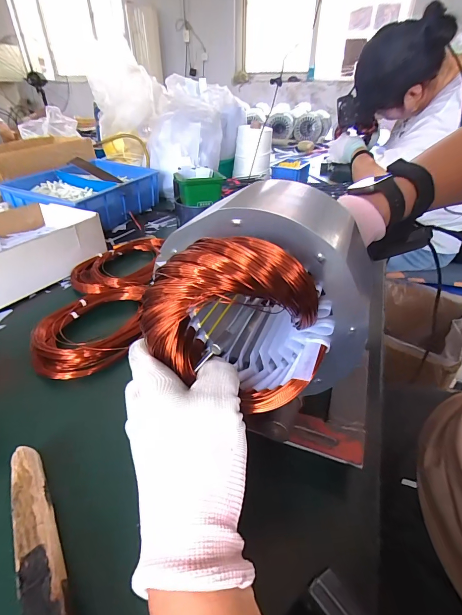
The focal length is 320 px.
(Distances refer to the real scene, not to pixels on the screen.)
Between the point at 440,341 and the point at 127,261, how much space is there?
3.226ft

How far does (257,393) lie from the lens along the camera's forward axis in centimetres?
21.8

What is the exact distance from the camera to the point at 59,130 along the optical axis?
1.388m

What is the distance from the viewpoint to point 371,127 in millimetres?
1070

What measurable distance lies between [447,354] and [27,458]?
39.57 inches

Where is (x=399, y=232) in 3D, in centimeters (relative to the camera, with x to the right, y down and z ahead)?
(19.9, -8.8, 37.9)

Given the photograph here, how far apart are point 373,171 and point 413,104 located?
8.56 inches

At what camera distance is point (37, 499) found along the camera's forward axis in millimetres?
218

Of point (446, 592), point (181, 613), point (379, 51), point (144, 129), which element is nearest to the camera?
point (181, 613)

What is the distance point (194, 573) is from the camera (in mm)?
134

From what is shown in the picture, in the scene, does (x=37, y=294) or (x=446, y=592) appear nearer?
(x=446, y=592)

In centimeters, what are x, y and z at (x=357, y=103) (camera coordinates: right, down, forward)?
(36.3, -58.8, 92.0)

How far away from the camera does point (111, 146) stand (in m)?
0.922

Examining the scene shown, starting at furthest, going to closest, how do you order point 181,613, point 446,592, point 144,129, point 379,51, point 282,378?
point 144,129 → point 379,51 → point 446,592 → point 282,378 → point 181,613

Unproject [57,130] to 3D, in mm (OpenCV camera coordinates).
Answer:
(-750, -763, 1382)

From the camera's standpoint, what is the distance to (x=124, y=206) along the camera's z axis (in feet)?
2.343

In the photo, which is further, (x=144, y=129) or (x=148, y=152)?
(x=144, y=129)

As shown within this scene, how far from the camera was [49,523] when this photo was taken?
0.684ft

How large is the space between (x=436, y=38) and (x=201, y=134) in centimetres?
63.9

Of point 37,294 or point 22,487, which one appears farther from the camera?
point 37,294

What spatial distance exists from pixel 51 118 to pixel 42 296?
4.162 feet

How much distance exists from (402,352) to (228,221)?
2.591ft

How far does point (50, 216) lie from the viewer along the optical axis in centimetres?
61.2
